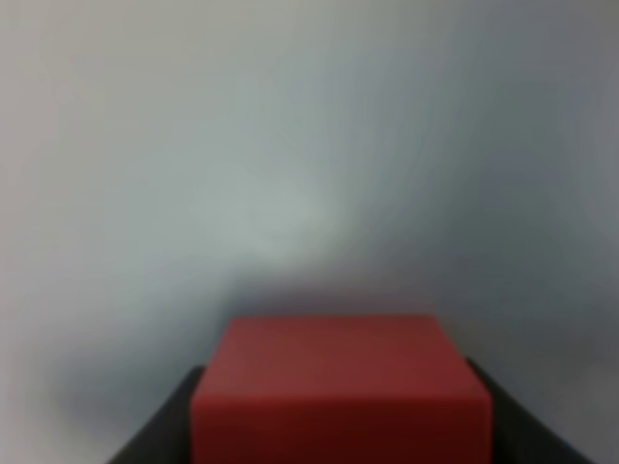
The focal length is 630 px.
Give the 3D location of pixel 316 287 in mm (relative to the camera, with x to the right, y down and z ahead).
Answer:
(2, 12, 142)

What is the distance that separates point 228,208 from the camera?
0.14 m

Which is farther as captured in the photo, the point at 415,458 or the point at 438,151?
the point at 438,151

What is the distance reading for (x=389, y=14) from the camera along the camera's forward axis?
0.436 ft

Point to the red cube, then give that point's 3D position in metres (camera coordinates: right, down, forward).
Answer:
[338, 397], at (0.005, 0.028, 0.107)

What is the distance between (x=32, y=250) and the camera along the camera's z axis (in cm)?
14.5

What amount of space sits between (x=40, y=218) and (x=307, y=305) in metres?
0.06

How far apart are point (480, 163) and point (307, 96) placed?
39 millimetres

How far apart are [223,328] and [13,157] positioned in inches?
2.40

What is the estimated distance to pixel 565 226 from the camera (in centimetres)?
13.5

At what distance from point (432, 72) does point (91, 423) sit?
9.4 cm

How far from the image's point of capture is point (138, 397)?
5.86 inches

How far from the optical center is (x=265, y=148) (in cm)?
13.8

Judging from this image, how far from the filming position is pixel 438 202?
0.447 ft

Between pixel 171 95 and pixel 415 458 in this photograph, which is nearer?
pixel 415 458

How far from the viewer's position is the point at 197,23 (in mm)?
136

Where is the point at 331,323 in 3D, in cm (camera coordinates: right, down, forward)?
(0.5, 2.1, 14.2)
